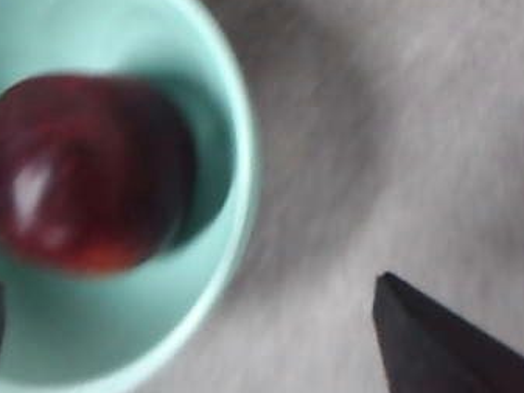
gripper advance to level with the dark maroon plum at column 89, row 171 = 62 mm
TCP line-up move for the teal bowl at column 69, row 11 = left by 37 mm and up by 28 mm
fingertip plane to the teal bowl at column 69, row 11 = 112 mm
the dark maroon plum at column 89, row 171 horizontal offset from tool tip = left by 26 mm
